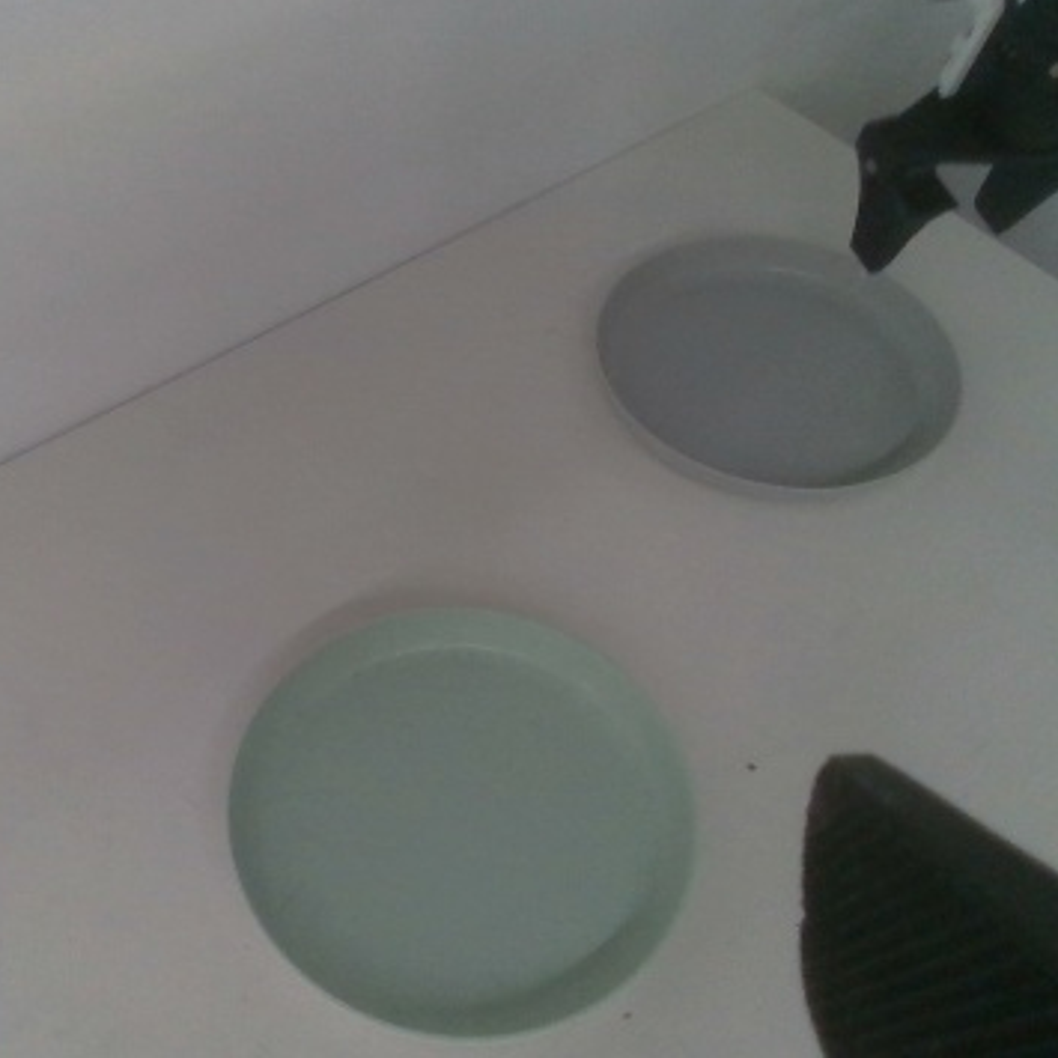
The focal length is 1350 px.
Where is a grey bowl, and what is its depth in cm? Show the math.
Location: (782, 365)
Edges: (596, 328), (957, 394)
Apparent span = √((957 - 596)² + (394 - 328)²) = 367 px
Real span ≈ 18.9 cm
Distance = focal length × real span / apparent span = 1350 × 18.9 / 367 = 69.5 cm
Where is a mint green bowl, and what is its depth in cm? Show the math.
Location: (460, 812)
Edges: (227, 822), (692, 822)
Apparent span = 692 - 227 = 465 px
Real span ≈ 19.0 cm
Distance = focal length × real span / apparent span = 1350 × 19.0 / 465 = 55.2 cm
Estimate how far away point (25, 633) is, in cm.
63.5
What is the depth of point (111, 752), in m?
0.595
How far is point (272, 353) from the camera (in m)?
0.756
